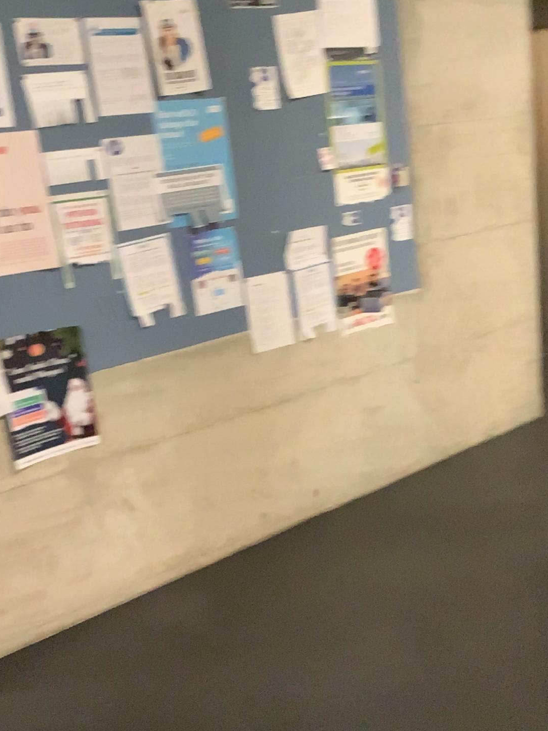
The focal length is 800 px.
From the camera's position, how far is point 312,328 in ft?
10.7

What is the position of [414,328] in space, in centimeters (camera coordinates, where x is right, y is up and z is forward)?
(63, 16, 359)

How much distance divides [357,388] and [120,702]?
5.39 ft

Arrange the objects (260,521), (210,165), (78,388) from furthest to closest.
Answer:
(260,521) → (210,165) → (78,388)

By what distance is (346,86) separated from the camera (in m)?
3.19

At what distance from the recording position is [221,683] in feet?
7.69

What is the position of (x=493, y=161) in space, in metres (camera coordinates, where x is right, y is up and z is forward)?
(1.02, 0.94, 3.76)

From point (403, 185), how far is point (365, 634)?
6.14ft

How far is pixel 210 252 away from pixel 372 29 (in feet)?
3.78

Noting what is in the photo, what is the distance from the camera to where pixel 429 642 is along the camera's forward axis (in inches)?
96.0

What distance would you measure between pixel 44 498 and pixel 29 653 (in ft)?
1.66

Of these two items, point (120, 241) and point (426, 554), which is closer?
point (120, 241)

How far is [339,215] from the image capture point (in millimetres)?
3255

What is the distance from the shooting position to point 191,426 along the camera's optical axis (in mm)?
2973

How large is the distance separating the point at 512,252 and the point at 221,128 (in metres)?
1.74

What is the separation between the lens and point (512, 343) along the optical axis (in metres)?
4.03

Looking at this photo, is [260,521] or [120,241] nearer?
[120,241]

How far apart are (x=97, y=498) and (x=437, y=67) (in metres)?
2.28

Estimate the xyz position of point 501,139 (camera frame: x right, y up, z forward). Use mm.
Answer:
(1058, 1050, 3768)

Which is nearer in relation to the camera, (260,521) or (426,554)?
(426,554)

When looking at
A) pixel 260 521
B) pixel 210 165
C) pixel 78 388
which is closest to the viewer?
pixel 78 388

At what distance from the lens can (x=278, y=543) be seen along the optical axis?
10.5 feet

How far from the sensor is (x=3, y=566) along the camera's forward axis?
260cm
